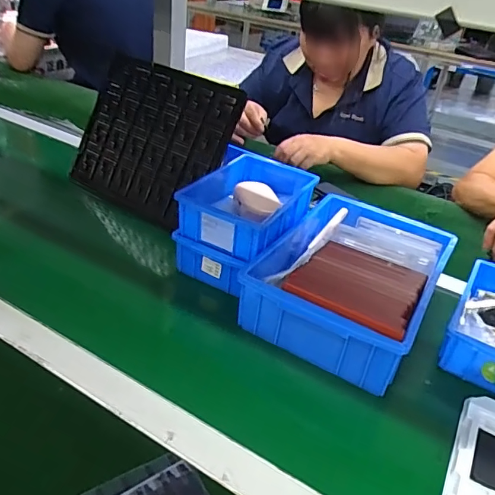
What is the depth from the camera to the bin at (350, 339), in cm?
63.0
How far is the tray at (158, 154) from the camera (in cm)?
80.8
